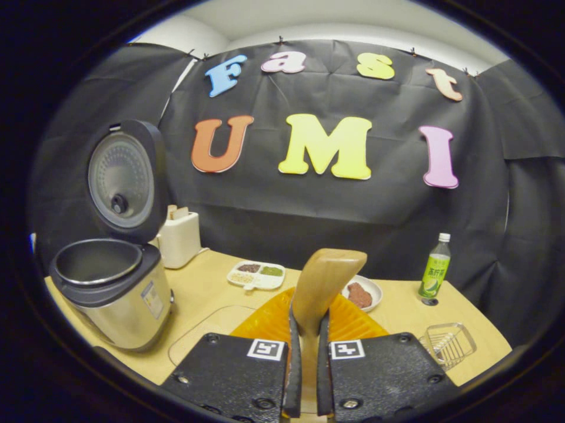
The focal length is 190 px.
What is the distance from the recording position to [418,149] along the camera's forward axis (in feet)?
1.872

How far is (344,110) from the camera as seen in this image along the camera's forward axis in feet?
2.163

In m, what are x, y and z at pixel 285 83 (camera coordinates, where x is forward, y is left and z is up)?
(0.698, 0.016, 0.692)

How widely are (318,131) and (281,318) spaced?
2.479 feet

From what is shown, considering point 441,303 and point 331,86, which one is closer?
point 441,303

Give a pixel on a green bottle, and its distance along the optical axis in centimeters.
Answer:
[435, 273], 34.5 centimeters

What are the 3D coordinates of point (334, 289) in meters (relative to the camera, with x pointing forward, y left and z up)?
(0.088, -0.026, -0.046)

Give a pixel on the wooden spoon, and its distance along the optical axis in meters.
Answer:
[323,279], 0.087 meters

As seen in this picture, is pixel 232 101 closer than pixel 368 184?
No

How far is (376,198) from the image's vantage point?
0.633 m

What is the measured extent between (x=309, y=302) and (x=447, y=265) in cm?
49.4

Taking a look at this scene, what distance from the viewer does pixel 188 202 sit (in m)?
0.828

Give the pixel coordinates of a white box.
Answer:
[180, 238]

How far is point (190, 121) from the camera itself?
79.6cm

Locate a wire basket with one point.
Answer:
[451, 343]

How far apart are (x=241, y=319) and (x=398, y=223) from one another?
2.068 feet

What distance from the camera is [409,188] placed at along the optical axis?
0.590m

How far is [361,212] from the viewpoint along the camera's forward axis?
25.65 inches

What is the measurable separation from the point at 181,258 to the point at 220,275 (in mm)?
147

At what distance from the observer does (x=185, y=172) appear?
2.701 feet

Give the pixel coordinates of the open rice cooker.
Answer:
(115, 294)

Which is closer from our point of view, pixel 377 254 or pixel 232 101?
pixel 377 254

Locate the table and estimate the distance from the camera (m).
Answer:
[201, 288], 0.432 m
